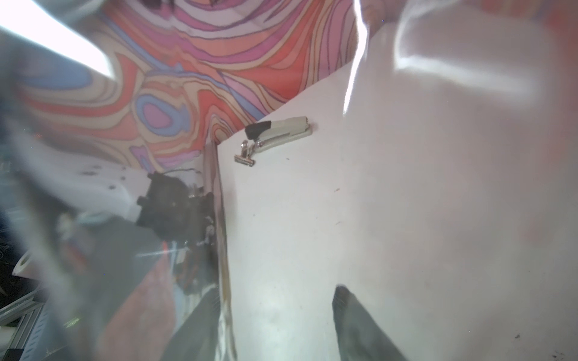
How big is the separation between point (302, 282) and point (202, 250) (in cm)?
20.4

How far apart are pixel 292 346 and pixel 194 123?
61.5 cm

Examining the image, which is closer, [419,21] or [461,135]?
[461,135]

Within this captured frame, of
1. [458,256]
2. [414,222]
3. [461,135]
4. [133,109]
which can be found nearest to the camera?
[458,256]

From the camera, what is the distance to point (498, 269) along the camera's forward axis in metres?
0.216

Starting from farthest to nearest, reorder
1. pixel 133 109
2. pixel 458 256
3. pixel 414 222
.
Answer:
pixel 133 109 → pixel 414 222 → pixel 458 256

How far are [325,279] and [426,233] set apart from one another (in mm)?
142

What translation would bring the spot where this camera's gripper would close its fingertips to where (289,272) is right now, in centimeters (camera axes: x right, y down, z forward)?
(1.6, 7.8, 21.0)

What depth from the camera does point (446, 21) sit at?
18.77 inches

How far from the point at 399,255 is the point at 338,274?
81mm

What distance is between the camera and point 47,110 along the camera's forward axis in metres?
0.447

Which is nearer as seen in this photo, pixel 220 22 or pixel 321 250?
pixel 321 250

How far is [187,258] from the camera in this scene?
15.39 inches

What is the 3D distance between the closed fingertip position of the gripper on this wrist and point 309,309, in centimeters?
20.7

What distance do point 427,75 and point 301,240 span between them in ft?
1.317

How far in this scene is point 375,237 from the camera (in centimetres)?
28.2

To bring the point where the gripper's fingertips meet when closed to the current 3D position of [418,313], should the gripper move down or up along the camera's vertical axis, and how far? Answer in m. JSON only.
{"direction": "down", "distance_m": 0.086}

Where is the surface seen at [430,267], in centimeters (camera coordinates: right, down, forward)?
(18.0, 9.7, 23.9)

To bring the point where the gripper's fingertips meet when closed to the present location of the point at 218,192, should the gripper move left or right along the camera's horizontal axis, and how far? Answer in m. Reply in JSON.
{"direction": "left", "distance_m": 0.143}

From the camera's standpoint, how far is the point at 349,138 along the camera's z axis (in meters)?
0.400

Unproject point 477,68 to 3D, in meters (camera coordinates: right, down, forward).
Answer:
(0.364, -0.190, 0.370)

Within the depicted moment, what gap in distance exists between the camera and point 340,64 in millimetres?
597

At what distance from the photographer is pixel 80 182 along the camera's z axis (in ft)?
0.896

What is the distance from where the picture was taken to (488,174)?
27.0cm

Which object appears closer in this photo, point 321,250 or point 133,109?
point 321,250

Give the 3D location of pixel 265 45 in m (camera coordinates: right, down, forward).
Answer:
(-0.033, -0.317, 0.510)

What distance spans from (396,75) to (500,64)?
161 millimetres
